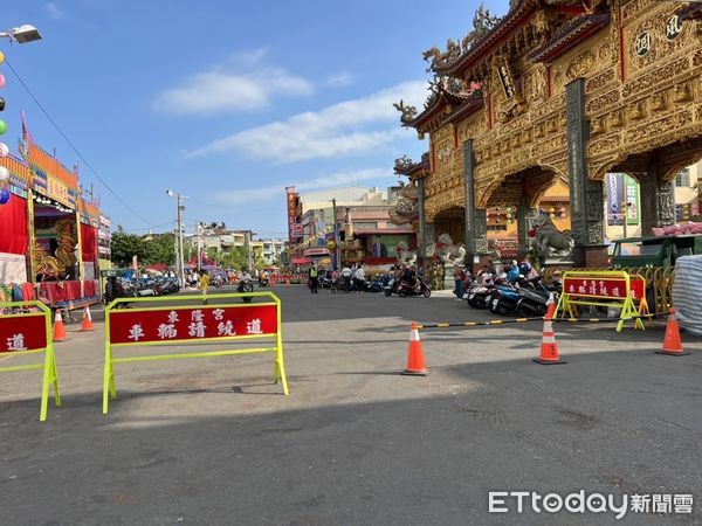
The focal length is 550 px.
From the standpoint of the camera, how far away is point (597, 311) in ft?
43.5

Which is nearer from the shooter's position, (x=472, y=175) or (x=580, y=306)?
(x=580, y=306)

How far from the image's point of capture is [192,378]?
23.6ft

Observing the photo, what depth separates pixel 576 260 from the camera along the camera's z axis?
16.4 meters

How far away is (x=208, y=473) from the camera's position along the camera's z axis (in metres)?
3.79

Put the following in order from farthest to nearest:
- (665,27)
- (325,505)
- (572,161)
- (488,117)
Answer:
(488,117) → (572,161) → (665,27) → (325,505)

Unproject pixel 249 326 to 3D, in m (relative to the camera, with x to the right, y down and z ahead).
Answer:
(-1.15, 0.72, 6.20)

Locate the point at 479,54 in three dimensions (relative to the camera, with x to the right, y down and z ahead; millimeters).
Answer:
(5196, -8470, 22203)

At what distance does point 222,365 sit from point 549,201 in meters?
33.7

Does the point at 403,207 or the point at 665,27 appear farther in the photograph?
the point at 403,207

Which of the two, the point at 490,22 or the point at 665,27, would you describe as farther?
the point at 490,22

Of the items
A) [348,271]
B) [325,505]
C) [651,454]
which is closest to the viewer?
[325,505]

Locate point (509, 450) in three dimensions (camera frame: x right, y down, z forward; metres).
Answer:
(1.17, 1.39, 4.05)

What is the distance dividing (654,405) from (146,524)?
4.55 meters

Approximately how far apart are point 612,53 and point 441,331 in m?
9.79

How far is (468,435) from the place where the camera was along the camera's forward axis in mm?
4414

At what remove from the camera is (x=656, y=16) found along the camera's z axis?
13516 millimetres

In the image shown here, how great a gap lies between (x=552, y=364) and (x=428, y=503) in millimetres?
4618

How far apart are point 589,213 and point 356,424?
13671mm

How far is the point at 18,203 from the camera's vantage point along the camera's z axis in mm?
16484

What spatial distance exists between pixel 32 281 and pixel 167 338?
46.1 feet

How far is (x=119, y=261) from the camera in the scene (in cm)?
6481

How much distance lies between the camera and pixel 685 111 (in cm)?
1271
